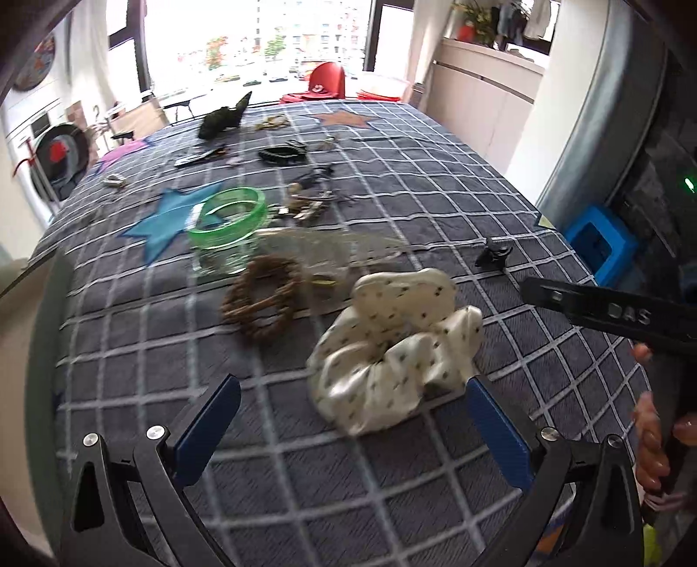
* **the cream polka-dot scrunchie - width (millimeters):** 89
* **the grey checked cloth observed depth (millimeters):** 109
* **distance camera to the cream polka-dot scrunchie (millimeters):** 128
